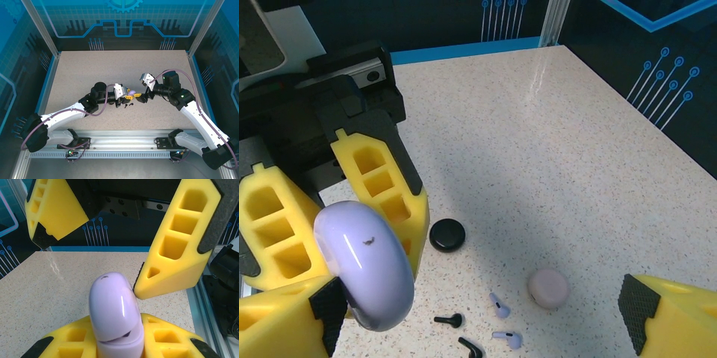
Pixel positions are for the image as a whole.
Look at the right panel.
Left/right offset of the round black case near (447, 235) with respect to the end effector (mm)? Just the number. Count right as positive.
-45

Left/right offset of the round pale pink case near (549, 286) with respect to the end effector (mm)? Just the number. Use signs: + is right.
+85

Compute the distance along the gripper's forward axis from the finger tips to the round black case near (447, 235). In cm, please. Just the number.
25.1

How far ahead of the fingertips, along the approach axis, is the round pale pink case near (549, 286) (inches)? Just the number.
7.8

